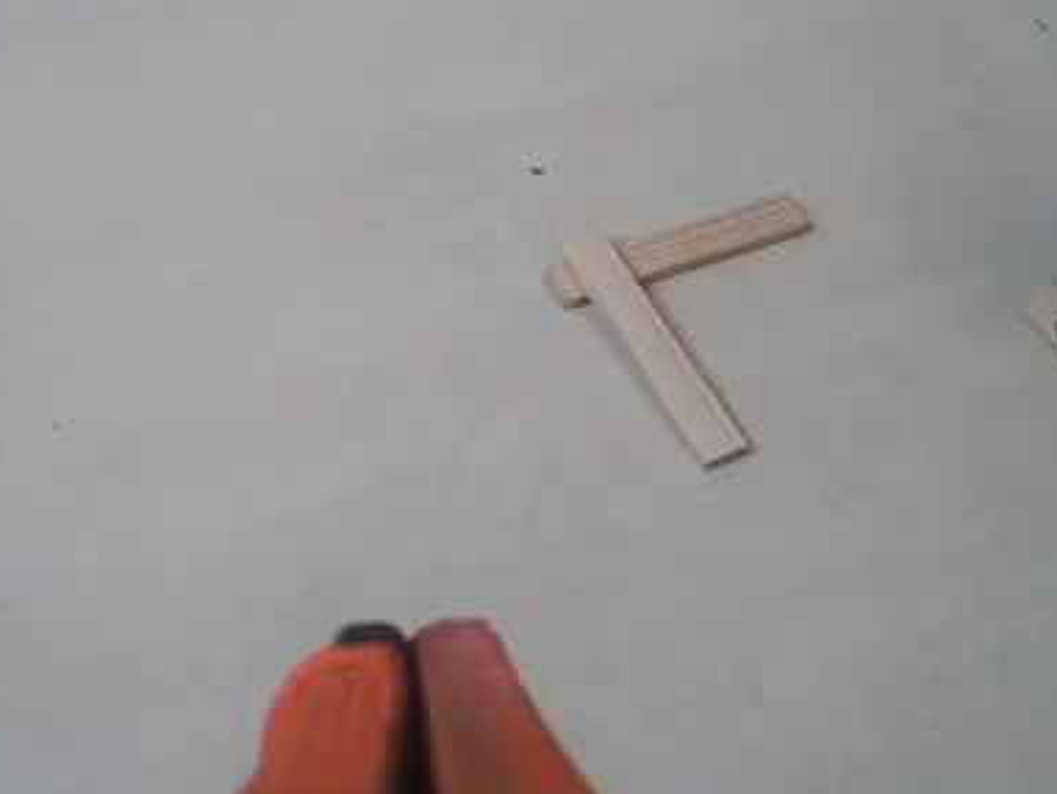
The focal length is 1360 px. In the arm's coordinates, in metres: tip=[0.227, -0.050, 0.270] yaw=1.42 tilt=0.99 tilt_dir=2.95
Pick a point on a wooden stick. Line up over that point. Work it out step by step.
Wooden stick: at (700, 417)
Spot straight below the gripper: below the image
Gap right in the image ≈ 0.122 m
Gap up in the image ≈ 0.228 m
Image right, in the arm's axes = (cos(yaw), sin(yaw)) = (cos(1.42), sin(1.42)) = (0.150, 0.989)
Image up, in the arm's axes = (-sin(yaw), cos(yaw)) = (-0.989, 0.150)
Move = gap right × image right + gap up × image up = 0.122 × (0.150, 0.989) + 0.228 × (-0.989, 0.150) = (-0.207, 0.155) m
Goal = tip + move = (0.227, -0.050) + (-0.207, 0.155) = (0.020, 0.105) m
Length of the move = √((-0.207)² + 0.155²) = 0.259 m
Lined up already (within 0.02 m)? 0.259 ≥ 0.02, so no
